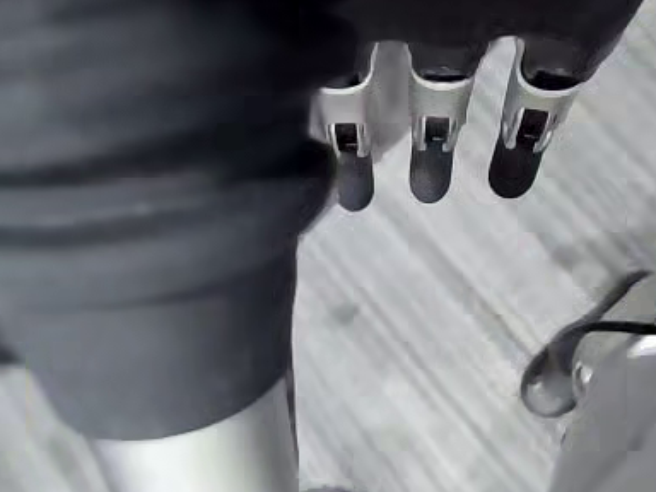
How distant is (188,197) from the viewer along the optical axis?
5.5 centimetres

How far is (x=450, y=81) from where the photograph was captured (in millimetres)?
134

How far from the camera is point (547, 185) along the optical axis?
58.7 centimetres

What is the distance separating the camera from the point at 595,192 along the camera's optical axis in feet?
1.842

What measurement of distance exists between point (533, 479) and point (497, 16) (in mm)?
606

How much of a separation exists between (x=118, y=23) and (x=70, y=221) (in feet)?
0.064

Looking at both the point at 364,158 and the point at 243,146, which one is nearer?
the point at 243,146

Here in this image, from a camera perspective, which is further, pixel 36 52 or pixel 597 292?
pixel 597 292

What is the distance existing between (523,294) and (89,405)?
1.910 feet

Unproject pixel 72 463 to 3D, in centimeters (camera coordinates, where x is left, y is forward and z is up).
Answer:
(42.7, 90.6, -36.9)

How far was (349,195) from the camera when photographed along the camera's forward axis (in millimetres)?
178

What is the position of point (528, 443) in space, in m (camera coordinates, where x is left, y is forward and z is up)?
(-0.233, 0.564, -0.230)

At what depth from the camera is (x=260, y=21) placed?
0.173 feet

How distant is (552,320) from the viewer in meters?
0.567

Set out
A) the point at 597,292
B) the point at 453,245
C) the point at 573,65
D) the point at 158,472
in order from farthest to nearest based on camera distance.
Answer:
1. the point at 453,245
2. the point at 597,292
3. the point at 573,65
4. the point at 158,472

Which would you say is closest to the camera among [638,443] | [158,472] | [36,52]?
[36,52]

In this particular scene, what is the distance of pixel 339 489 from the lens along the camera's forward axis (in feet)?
2.204

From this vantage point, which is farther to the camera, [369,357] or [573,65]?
[369,357]

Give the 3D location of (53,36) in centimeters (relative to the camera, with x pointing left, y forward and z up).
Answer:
(2.2, 4.6, 1.7)

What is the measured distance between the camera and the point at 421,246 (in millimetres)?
652

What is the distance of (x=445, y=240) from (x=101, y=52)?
61.4cm

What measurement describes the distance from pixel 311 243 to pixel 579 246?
35.2 cm

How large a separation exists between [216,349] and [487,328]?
0.581 m
